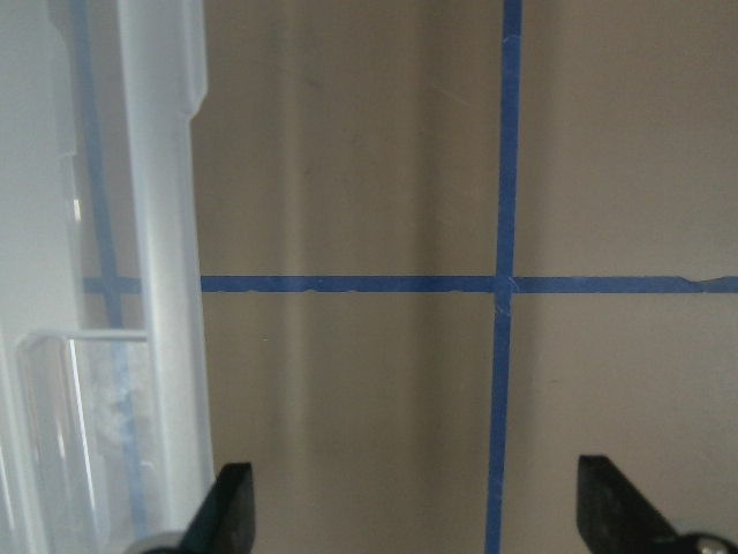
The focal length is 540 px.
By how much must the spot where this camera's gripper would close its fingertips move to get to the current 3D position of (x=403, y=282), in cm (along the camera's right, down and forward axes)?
(0.7, -5.5, 16.1)

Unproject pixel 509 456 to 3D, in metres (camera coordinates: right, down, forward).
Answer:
(0.088, 0.114, 0.341)

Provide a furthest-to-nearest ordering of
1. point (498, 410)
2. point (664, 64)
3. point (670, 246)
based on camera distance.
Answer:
point (498, 410) → point (670, 246) → point (664, 64)

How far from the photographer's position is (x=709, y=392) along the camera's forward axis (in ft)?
1.070

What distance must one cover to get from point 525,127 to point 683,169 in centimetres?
9.2

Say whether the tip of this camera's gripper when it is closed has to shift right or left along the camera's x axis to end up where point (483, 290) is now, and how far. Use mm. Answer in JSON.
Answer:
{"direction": "right", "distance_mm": 55}

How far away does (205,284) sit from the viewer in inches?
12.86

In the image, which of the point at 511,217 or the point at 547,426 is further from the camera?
the point at 547,426

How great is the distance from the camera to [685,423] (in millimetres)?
331

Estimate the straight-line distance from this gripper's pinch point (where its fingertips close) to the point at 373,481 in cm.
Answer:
20.4

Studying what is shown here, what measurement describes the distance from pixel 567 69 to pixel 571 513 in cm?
27.3

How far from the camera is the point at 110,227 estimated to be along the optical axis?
32.1 cm

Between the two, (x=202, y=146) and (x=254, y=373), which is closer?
(x=202, y=146)

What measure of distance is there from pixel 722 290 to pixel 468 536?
220 mm

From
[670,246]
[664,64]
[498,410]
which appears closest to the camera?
[664,64]

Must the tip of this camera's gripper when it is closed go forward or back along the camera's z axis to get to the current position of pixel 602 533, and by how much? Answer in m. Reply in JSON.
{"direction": "back", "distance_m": 0.032}

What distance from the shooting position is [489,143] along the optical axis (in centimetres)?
30.1

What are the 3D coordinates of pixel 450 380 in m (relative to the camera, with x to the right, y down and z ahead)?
(0.049, 0.064, 0.332)

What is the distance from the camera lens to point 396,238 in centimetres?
31.5

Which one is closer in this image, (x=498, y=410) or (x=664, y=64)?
(x=664, y=64)

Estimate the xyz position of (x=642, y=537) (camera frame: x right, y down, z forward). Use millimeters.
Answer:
(56, 54, 110)

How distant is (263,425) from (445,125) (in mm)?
216

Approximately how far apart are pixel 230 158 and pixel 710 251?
0.282 meters

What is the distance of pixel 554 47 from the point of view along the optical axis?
0.289m

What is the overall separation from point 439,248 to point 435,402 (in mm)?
97

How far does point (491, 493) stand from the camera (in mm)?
347

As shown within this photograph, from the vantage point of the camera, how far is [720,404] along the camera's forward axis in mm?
328
